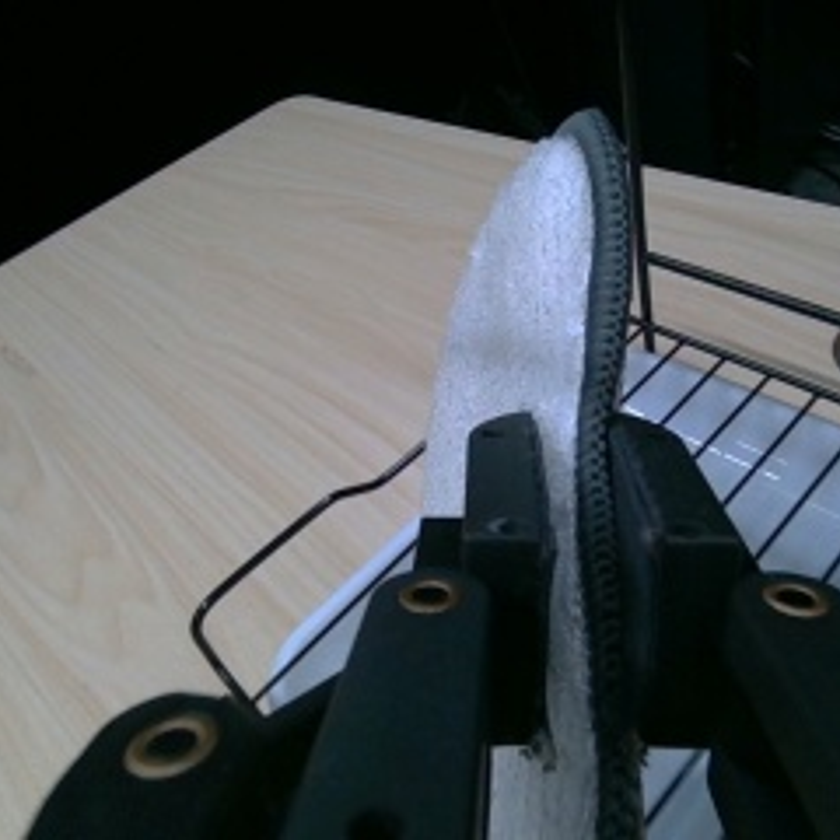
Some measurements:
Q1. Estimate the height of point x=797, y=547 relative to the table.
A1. 0.9 inches.

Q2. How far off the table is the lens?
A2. 8.9 inches.

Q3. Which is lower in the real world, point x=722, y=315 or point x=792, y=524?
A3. Point x=722, y=315.

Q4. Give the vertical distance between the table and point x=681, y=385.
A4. 0.9 inches.

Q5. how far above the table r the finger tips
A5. 5.5 inches.

